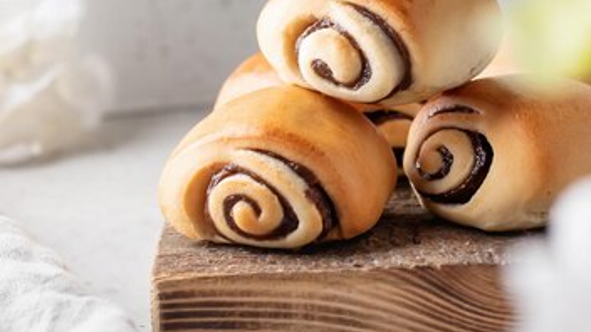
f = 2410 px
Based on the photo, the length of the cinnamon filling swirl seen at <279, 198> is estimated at 5.0 cm.
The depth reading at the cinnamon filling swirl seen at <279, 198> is 93.5 cm.
